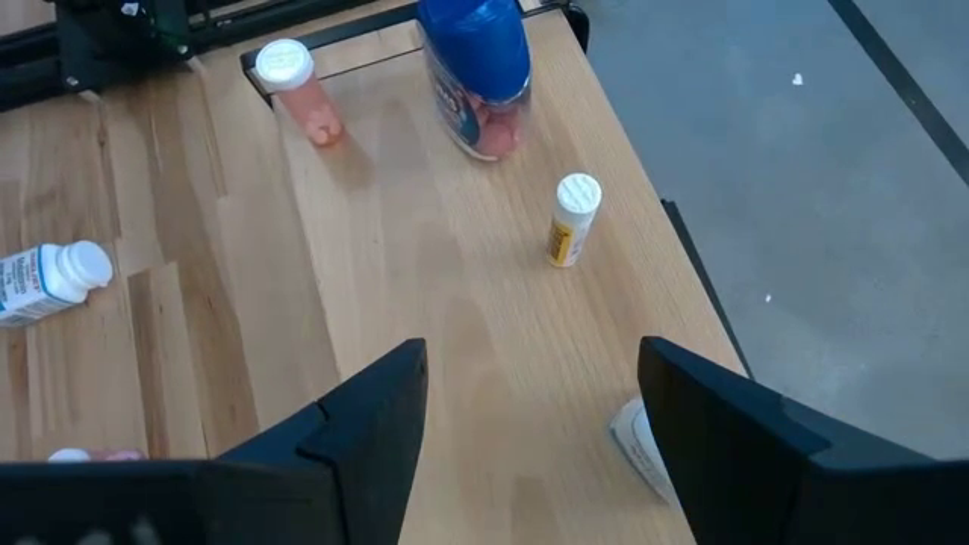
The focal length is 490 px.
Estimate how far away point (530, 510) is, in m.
0.23
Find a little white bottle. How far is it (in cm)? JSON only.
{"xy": [46, 280], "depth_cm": 38.6}
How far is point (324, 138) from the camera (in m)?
0.29
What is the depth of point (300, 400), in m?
0.39
